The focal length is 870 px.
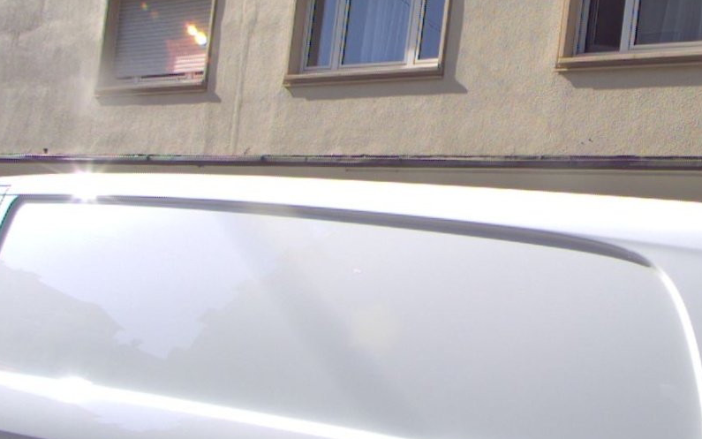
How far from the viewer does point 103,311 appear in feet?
8.58

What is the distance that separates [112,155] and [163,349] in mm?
10994

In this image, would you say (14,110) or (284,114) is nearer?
(284,114)

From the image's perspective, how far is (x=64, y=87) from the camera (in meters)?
14.0

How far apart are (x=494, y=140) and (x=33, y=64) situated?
8.45 m

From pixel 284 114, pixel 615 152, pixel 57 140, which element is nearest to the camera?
pixel 615 152

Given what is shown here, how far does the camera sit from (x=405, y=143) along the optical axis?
385 inches

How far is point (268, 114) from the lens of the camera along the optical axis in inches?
439

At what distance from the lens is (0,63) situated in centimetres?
1513

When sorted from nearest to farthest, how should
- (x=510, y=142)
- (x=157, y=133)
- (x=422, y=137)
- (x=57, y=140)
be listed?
(x=510, y=142), (x=422, y=137), (x=157, y=133), (x=57, y=140)

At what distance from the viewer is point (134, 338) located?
2.49 metres

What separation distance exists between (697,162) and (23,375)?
531cm

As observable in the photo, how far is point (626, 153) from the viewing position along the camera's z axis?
8.07 meters

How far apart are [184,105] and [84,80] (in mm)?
2227

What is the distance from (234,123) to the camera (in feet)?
37.7

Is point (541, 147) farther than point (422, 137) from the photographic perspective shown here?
No

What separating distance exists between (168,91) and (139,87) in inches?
35.9

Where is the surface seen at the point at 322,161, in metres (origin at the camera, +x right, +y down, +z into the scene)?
(-0.24, -0.53, 8.84)

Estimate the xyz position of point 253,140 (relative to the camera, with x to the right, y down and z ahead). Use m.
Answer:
(-1.15, -0.90, 11.27)

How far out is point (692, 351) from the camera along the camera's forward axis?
61.8 inches

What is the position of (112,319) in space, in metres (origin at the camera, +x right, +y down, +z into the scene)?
(-0.66, 0.28, 2.58)

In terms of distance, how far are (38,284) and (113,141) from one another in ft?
34.5

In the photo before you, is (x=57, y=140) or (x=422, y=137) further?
(x=57, y=140)
